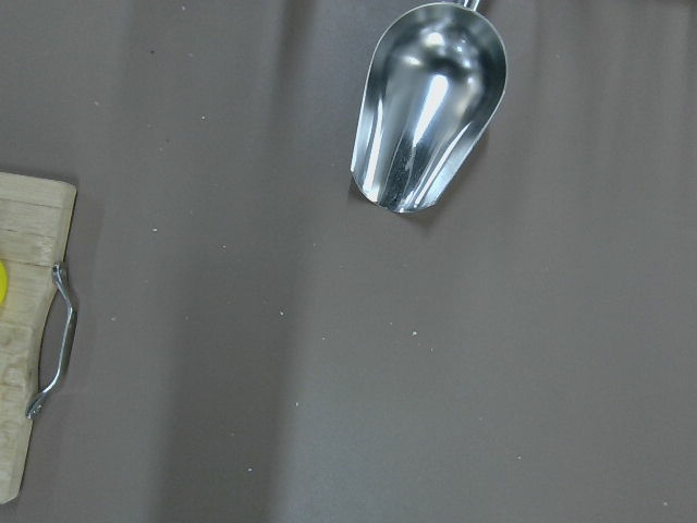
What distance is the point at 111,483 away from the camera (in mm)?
378

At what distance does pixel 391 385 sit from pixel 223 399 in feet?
0.418

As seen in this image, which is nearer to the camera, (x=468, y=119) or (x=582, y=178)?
(x=468, y=119)

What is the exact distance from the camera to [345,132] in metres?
0.396

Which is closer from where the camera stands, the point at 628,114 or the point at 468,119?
the point at 468,119

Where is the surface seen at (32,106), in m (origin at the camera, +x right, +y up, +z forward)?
(-0.252, 0.122, 0.398)

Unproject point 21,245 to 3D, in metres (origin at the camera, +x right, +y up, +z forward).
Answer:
(-0.244, 0.011, 0.374)

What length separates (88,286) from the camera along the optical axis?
388 mm

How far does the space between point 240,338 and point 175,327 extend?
50mm

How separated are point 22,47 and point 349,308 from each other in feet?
1.100

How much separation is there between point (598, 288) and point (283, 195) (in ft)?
0.828

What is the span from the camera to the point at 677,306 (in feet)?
1.260

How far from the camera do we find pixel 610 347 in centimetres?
38.2

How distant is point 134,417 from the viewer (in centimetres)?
38.1

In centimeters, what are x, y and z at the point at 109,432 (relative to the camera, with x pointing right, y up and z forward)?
(-18.2, -13.0, 38.0)

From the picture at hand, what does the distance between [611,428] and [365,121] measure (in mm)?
294

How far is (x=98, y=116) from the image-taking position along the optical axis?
1.305 ft

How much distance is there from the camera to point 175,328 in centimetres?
38.6

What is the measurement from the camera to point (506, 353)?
38.3cm

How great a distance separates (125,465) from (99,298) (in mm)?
128
